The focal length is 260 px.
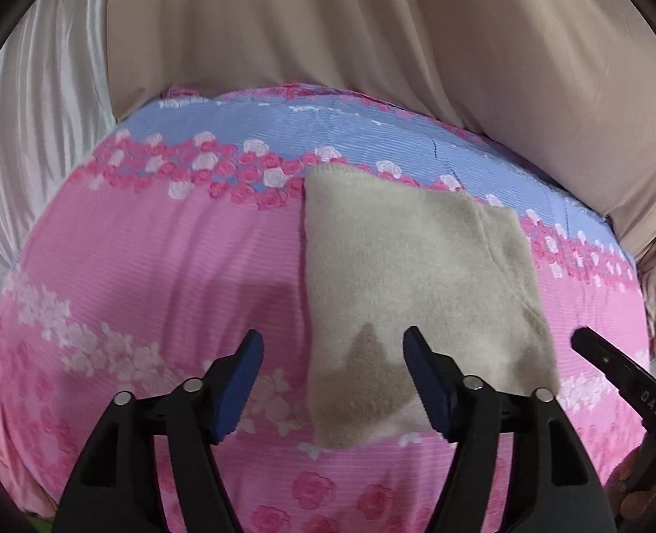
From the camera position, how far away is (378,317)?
180mm

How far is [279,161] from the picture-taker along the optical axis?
1.111ft

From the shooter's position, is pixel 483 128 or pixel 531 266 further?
pixel 483 128

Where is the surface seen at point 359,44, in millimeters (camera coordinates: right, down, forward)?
(57, -410, 359)

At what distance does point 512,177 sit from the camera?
422 millimetres

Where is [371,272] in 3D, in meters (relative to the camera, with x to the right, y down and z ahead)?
(0.033, 0.004, 0.200)

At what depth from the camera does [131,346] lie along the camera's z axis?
0.657 feet

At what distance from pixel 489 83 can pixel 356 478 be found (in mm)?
603

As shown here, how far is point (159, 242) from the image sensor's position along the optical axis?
0.257 meters

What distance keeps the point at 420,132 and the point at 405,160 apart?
0.135 meters

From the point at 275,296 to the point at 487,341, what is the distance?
0.625 feet

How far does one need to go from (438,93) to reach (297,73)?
0.955 ft

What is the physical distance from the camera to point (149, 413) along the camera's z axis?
0.061m

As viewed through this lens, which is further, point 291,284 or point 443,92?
point 443,92

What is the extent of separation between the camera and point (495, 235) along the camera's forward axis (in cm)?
23.8

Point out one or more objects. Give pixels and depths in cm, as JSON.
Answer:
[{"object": "pink-and-blue floral bedspread", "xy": [140, 262], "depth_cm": 24.2}, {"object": "small beige fleece garment", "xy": [419, 284], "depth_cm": 19.6}]

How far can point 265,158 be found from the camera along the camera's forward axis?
33.8cm

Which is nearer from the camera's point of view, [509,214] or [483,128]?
[509,214]
